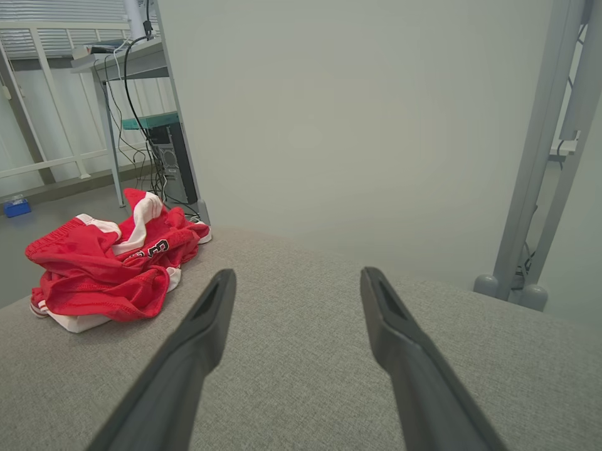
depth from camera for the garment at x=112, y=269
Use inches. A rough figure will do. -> around 12 in
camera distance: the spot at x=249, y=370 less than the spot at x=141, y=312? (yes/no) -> yes
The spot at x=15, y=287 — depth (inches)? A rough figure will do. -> around 45 in
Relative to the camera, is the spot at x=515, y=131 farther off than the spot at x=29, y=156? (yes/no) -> no
